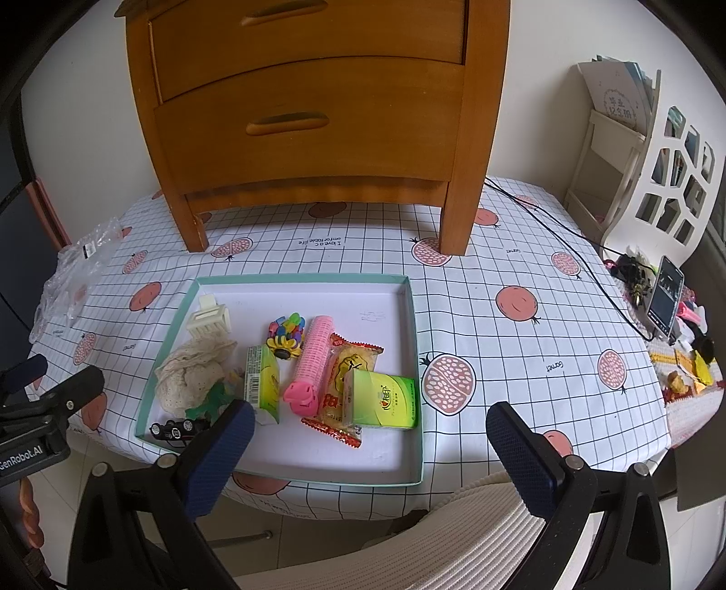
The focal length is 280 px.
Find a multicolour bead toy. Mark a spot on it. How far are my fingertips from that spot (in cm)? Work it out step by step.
Where the fingertips would meet: at (370, 395), depth: about 12.9 cm
Multicolour bead toy: at (286, 336), depth: about 27.3 cm
Ahead = object depth - fingertip depth = 27.3 - 12.9 = 14.4 cm
Right of the fingertips: about -8.4 cm
Down from the fingertips: about -1.8 cm
Total distance = sqrt(ahead^2 + right^2 + down^2) = sqrt(14.4^2 + (-8.4)^2 + (-1.8)^2) = 16.8 cm
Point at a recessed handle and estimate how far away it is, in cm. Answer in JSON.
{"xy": [293, 121], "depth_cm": 25.0}
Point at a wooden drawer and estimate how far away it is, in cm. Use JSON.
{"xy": [346, 115], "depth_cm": 24.3}
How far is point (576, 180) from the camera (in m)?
0.562
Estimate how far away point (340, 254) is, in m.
0.402
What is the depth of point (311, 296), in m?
0.351
